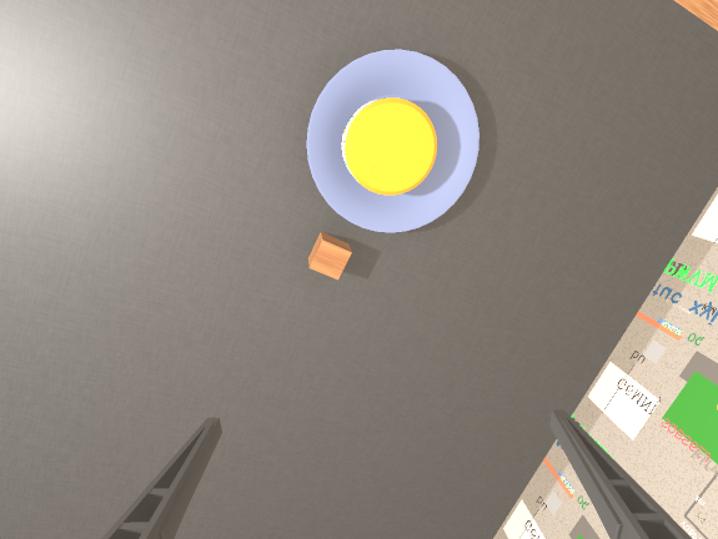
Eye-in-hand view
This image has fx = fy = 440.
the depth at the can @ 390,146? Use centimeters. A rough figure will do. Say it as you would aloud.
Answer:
forty centimetres
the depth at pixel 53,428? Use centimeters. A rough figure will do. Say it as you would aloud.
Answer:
forty-eight centimetres
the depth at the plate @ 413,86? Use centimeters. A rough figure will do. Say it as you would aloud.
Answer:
forty-one centimetres
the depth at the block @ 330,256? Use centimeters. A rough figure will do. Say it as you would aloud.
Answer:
forty-three centimetres
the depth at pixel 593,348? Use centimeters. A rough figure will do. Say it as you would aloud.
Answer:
fifty-five centimetres
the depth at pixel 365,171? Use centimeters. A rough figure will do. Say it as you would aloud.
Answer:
forty centimetres
